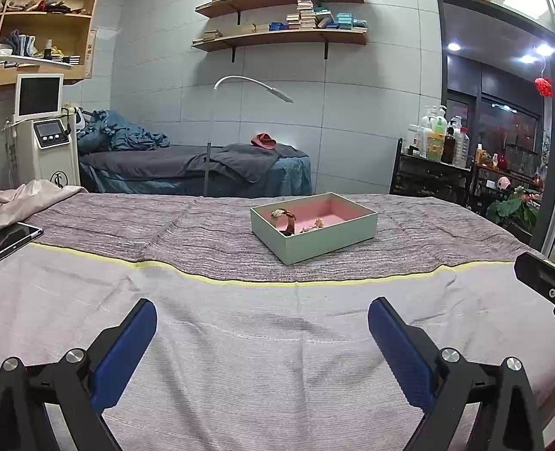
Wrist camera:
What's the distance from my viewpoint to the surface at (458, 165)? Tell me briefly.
Roughly 37.0 inches.
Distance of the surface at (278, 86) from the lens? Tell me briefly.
Approximately 63.1 inches.
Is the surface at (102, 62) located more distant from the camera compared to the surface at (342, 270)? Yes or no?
yes
